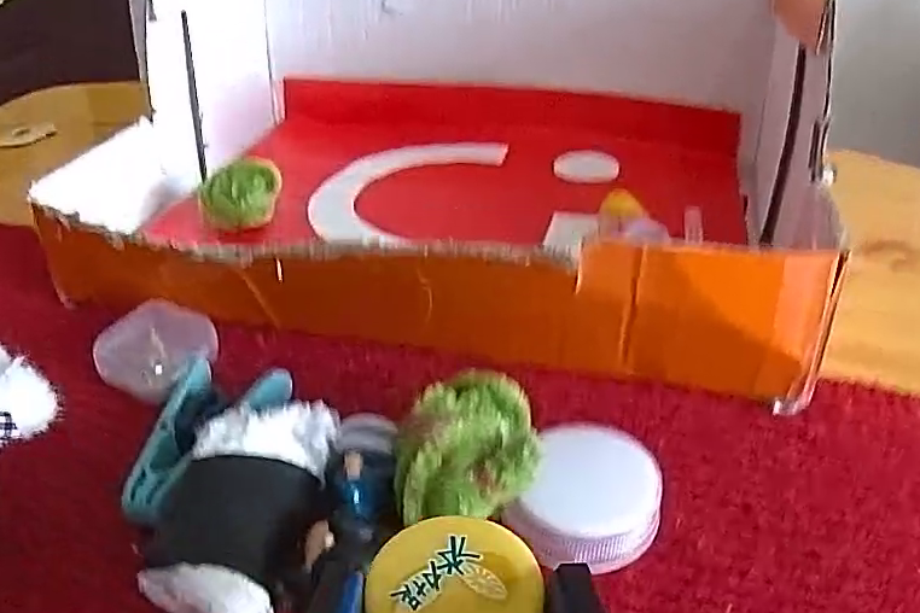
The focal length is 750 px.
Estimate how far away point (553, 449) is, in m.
0.185
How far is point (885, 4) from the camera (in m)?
0.979
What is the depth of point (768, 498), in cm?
18.6
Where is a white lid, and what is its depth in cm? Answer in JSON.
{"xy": [590, 513], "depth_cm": 16.9}
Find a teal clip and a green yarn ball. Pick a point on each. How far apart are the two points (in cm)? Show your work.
Teal clip: at (168, 447), depth ≈ 19.3 cm
Green yarn ball: at (466, 447), depth ≈ 16.7 cm
Gap in the image plane ≈ 8.0 cm
Depth gap = 19.3 - 16.7 = 2.6 cm
Straight-line distance = sqrt(gap in the image plane^2 + depth gap^2) = sqrt(8.0^2 + 2.6^2) = 8.4 cm
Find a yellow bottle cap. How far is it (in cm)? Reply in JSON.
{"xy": [454, 606], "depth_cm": 11.4}
